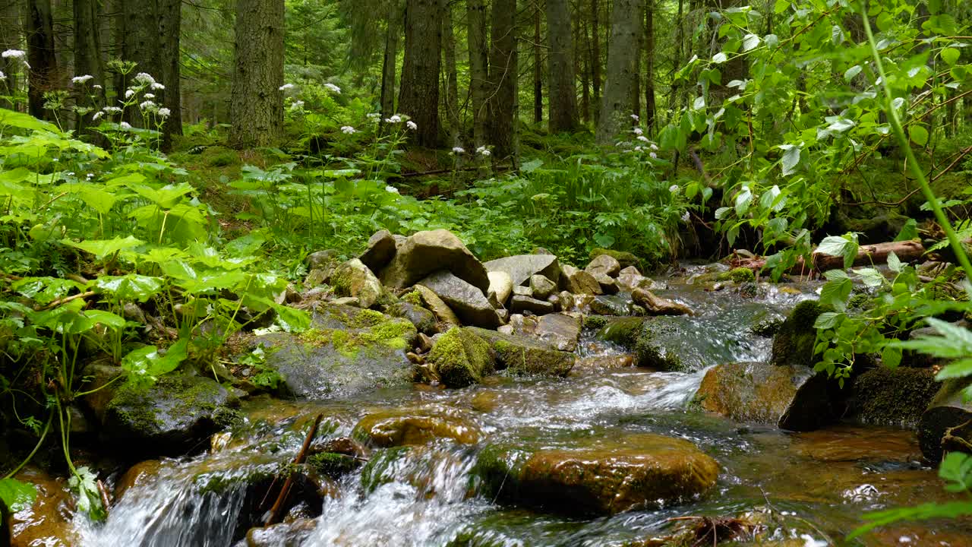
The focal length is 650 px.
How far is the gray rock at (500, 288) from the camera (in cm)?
611.3
